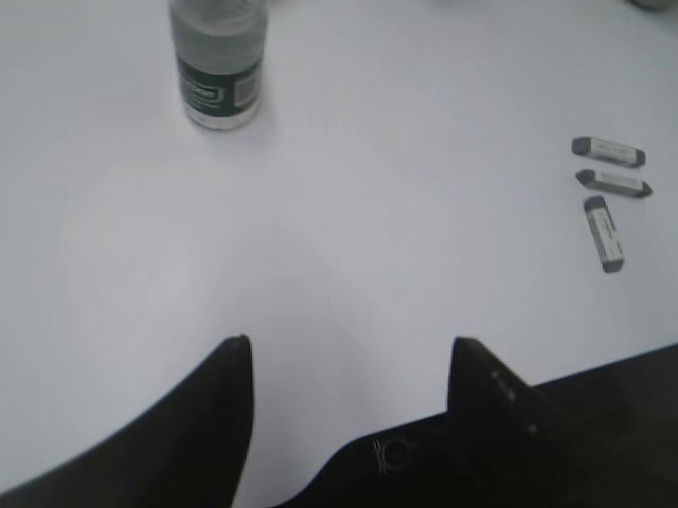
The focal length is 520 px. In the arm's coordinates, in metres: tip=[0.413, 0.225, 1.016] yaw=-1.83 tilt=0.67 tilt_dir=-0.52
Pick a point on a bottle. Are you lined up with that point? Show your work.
Bottle: at (219, 34)
Where the gripper would land if lowered vertically: (267, 379)
Gap right in the picture ≈ -0.045 m
Gap up in the picture ≈ 0.192 m
Picture right, in the arm's axes = (cos(yaw), sin(yaw)) = (cos(-1.83), sin(-1.83)) = (-0.256, -0.967)
Picture up, in the arm's axes = (-sin(yaw), cos(yaw)) = (0.967, -0.256)
Move = gap right · picture right + gap up · picture up = -0.045 · (-0.256, -0.967) + 0.192 · (0.967, -0.256) = (0.197, -0.006) m
New position = tip + move = (0.413, 0.225) + (0.197, -0.006) = (0.610, 0.219) m
Distance to move = √(0.197² + (-0.006)²) = 0.197 m
Lined up (within 0.02 m)? 0.197 ≥ 0.02, so no
